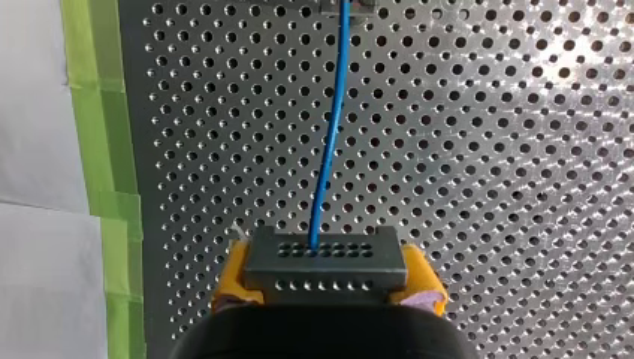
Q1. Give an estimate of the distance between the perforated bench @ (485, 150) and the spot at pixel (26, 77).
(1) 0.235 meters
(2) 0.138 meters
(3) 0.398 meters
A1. (3)

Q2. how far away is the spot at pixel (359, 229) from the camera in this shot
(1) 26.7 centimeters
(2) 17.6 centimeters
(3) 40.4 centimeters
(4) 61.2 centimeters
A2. (3)

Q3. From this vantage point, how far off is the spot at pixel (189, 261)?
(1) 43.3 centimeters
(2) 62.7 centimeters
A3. (1)

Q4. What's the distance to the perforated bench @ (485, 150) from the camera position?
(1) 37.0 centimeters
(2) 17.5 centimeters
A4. (1)

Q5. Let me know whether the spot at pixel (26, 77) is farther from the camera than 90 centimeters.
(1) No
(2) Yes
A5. (1)

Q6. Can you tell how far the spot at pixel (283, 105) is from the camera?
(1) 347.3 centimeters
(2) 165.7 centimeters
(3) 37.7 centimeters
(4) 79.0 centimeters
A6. (3)

